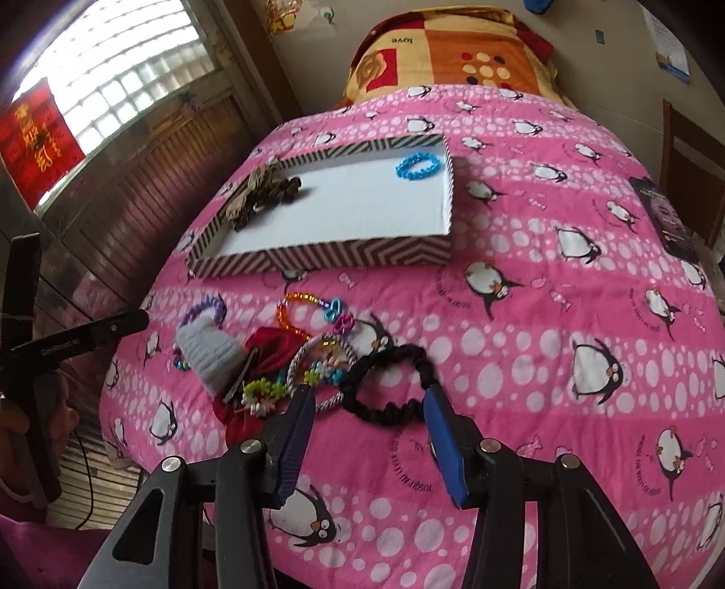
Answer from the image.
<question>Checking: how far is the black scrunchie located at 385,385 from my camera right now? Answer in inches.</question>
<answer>7.8 inches</answer>
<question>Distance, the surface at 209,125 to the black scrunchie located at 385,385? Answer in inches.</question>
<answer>31.5 inches</answer>
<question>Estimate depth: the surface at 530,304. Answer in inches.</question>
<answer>7.8 inches</answer>
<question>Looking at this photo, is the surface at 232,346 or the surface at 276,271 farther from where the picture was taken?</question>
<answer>The surface at 276,271</answer>
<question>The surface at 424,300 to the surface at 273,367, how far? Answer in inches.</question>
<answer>5.3 inches</answer>
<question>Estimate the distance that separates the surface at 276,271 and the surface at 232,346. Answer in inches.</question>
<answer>4.4 inches</answer>
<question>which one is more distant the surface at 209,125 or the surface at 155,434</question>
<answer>The surface at 209,125</answer>
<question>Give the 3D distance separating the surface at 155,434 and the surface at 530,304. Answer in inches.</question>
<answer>15.4 inches</answer>
